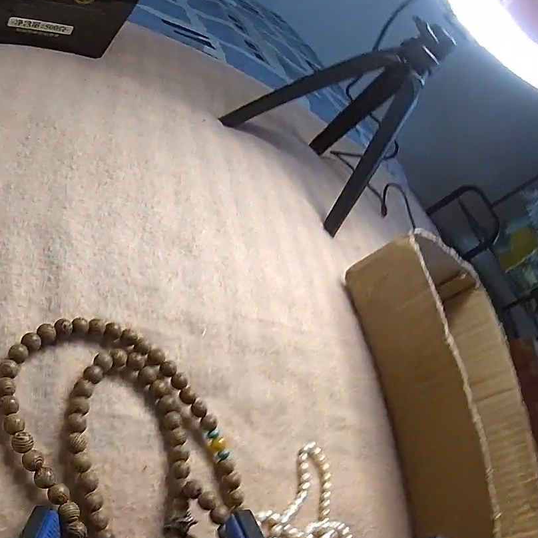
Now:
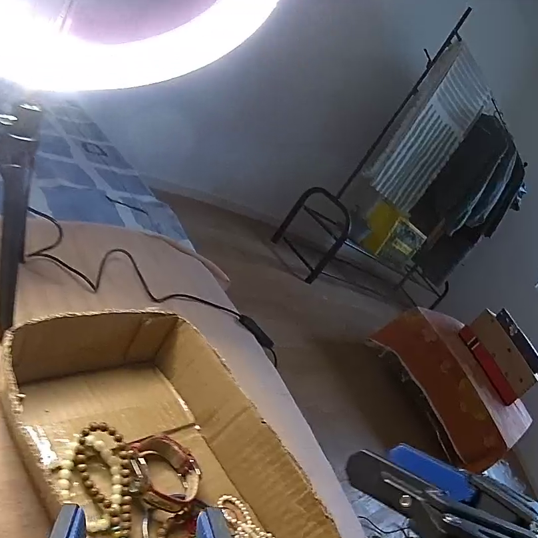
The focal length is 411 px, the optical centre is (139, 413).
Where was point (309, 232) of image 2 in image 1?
[453, 225]
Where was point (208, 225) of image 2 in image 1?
hidden
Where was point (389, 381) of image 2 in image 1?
hidden
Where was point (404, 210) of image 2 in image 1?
out of view
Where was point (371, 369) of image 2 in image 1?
hidden
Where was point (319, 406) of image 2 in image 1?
hidden
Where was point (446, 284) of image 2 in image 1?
out of view
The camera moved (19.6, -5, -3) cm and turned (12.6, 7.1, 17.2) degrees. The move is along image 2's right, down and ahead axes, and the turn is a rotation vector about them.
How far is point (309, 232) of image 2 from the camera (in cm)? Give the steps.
In image 1: (453, 225)
Lens distortion: too large to triangulate
Estimated depth ≈ 202.7 cm
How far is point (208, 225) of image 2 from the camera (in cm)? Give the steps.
In image 1: hidden, so can't triangulate
Estimated depth ≈ 160.3 cm
